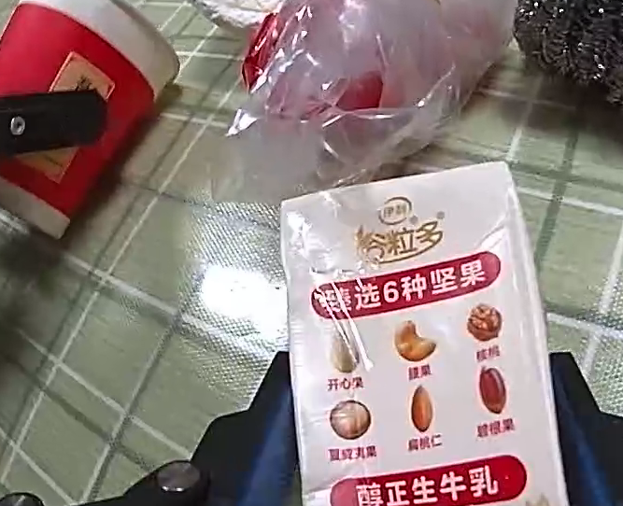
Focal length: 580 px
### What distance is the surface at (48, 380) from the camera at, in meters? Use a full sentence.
The distance from the camera to the surface at (48, 380) is 0.172 meters.

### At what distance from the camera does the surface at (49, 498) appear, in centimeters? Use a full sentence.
In camera coordinates, the surface at (49, 498) has a depth of 14.9 centimeters.

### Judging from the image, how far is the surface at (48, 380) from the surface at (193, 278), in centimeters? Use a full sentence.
In the real scene, the surface at (48, 380) and the surface at (193, 278) are separated by 6.2 centimeters, point to point.

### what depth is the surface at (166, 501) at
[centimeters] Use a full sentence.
The estimated depth of the surface at (166, 501) from the camera is 7.7 centimeters.

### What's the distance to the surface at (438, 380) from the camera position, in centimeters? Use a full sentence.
The surface at (438, 380) is at a depth of 9.3 centimeters.

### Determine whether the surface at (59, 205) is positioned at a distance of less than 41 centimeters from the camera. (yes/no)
Yes

